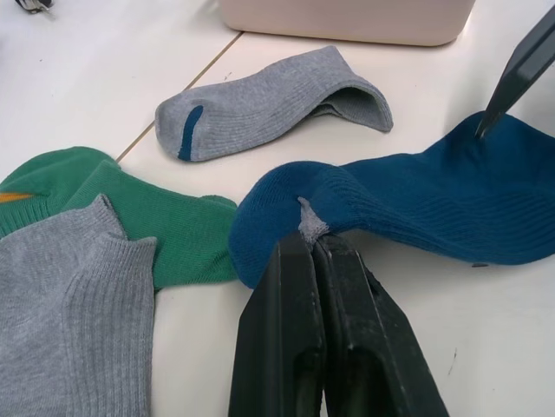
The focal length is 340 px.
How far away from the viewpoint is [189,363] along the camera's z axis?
15.0cm

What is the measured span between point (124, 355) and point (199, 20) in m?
0.333

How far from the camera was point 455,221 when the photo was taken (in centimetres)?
15.2

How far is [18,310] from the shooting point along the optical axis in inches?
6.28

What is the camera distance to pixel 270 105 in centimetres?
23.4

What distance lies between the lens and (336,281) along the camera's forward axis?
2.67 inches

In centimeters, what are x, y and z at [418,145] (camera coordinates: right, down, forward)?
(8.5, -3.8, 20.5)

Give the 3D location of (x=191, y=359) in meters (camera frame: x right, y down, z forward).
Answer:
(-0.038, 0.066, 0.152)

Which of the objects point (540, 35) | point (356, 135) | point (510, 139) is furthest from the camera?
point (356, 135)

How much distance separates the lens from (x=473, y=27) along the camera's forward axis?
27.3 cm

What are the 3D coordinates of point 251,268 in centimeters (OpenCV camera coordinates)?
(-0.8, 2.0, 11.5)

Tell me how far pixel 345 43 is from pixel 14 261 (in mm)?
276

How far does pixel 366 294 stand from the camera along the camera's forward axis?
66 mm

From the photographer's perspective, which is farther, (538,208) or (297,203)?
(538,208)

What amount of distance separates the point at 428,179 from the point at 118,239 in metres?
0.154

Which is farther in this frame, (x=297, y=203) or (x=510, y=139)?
(x=510, y=139)

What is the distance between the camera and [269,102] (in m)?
0.237

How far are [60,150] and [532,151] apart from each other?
0.289 meters

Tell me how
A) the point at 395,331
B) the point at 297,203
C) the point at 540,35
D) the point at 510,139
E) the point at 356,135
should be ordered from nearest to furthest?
the point at 395,331 → the point at 297,203 → the point at 540,35 → the point at 510,139 → the point at 356,135

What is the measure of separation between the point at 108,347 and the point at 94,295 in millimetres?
24

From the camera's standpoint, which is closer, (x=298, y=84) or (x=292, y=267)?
(x=292, y=267)

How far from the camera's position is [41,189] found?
21.9 centimetres

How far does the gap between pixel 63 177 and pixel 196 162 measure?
0.289ft
